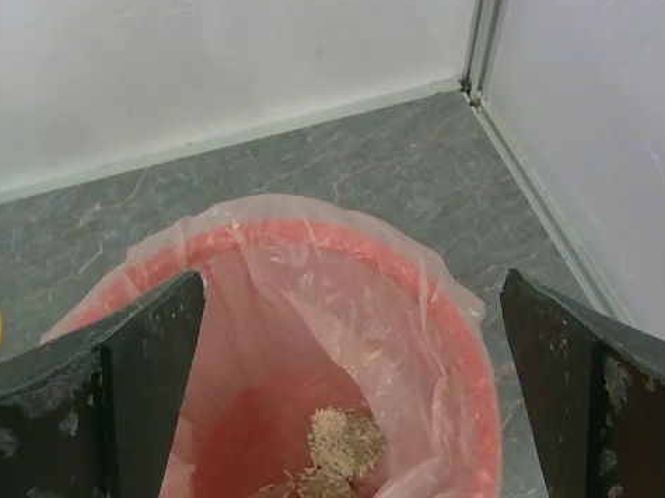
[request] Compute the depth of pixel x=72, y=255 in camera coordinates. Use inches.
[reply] Maybe 24.4 in.
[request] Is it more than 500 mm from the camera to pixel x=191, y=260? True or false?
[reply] false
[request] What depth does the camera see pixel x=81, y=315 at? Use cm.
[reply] The camera is 33.1 cm from pixel x=81, y=315.
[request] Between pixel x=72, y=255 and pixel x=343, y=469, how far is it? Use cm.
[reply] That's roughly 37.9 cm.
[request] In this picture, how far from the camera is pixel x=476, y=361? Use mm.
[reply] About 303 mm from the camera.
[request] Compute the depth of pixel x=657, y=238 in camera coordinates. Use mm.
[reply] About 501 mm.
